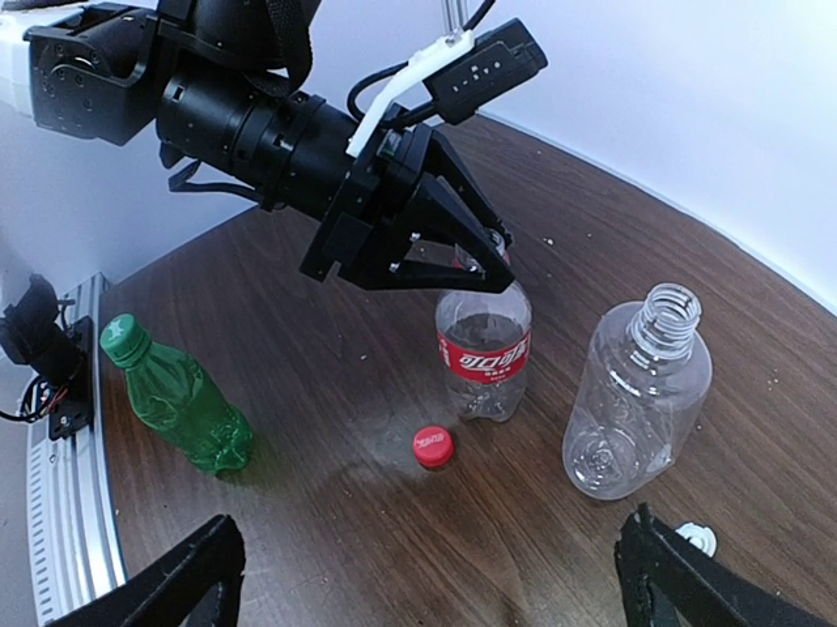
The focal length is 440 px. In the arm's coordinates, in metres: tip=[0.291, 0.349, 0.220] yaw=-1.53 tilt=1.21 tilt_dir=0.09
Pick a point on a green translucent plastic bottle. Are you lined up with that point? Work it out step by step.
Green translucent plastic bottle: pixel (173, 392)
Going straight down, the gripper lands at: (476, 622)
Error right in the picture ~ -0.185 m
Error up in the picture ~ 0.122 m
Picture right, in the arm's axes = (cos(yaw), sin(yaw)) = (cos(-1.53), sin(-1.53)) = (0.041, -0.999)
Picture up, in the arm's axes = (-sin(yaw), cos(yaw)) = (0.999, 0.041)
Move = error right * picture right + error up * picture up = -0.185 * (0.041, -0.999) + 0.122 * (0.999, 0.041) = (0.114, 0.190) m
Target = tip + move = (0.291, 0.349) + (0.114, 0.190) = (0.405, 0.539) m
Distance to move = sqrt(0.114**2 + 0.190**2) = 0.222 m
Lined up (within 0.02 m)? 0.222 >= 0.02, so no
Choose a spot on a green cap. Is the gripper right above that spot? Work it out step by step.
Green cap: pixel (126, 342)
Going straight down, the gripper lands at: (476, 622)
Error right in the picture ~ -0.193 m
Error up in the picture ~ 0.123 m
Picture right, in the arm's axes = (cos(yaw), sin(yaw)) = (cos(-1.53), sin(-1.53)) = (0.041, -0.999)
Picture up, in the arm's axes = (-sin(yaw), cos(yaw)) = (0.999, 0.041)
Move = error right * picture right + error up * picture up = -0.193 * (0.041, -0.999) + 0.123 * (0.999, 0.041) = (0.115, 0.198) m
Target = tip + move = (0.291, 0.349) + (0.115, 0.198) = (0.406, 0.547) m
Distance to move = sqrt(0.115**2 + 0.198**2) = 0.229 m
Lined up (within 0.02 m)? 0.229 >= 0.02, so no
